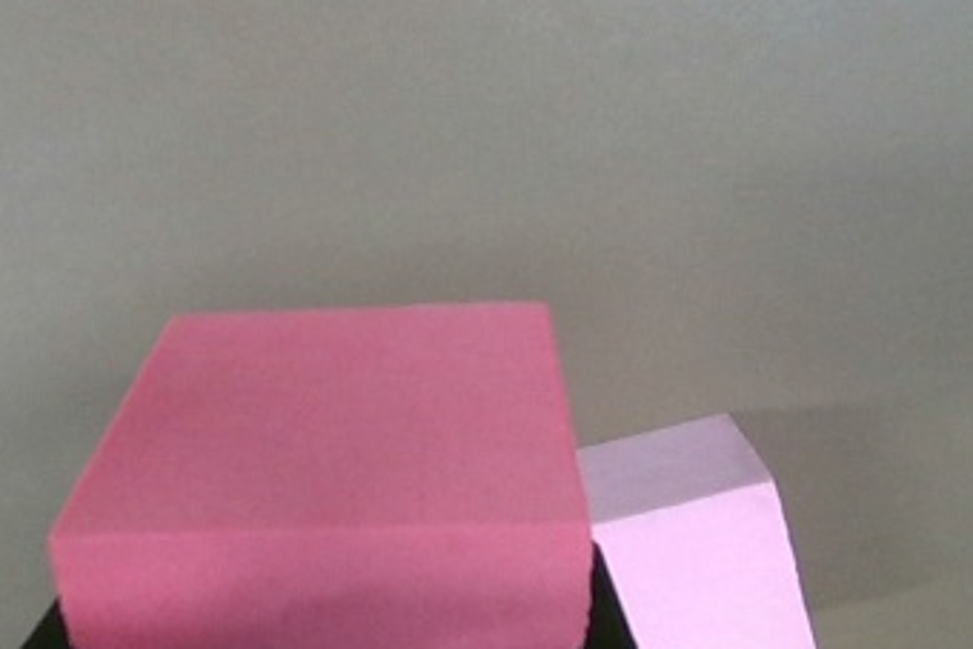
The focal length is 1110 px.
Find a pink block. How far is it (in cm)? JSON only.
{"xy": [319, 541], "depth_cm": 11.7}
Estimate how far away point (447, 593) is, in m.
0.12
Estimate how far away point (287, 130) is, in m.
0.34
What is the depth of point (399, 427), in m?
0.14
